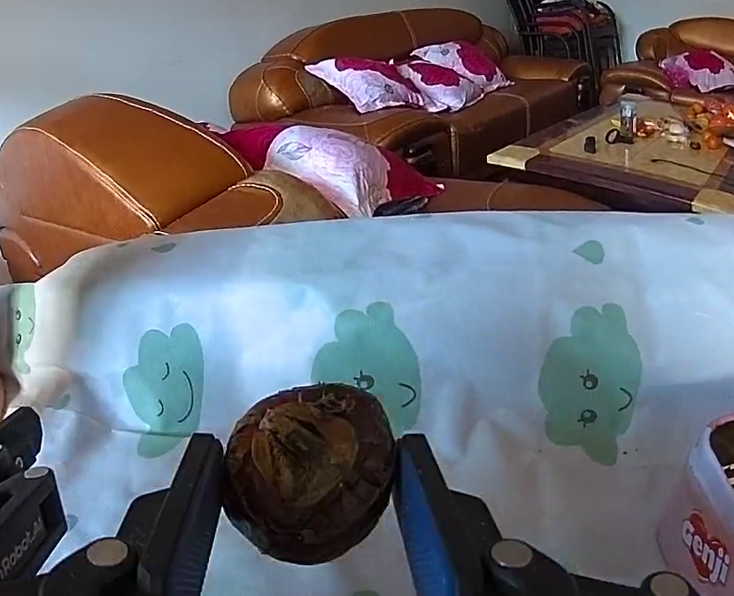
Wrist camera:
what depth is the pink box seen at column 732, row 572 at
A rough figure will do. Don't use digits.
Eleven centimetres

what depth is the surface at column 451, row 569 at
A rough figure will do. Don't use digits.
Seven centimetres

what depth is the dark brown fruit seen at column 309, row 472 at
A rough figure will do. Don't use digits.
Eleven centimetres

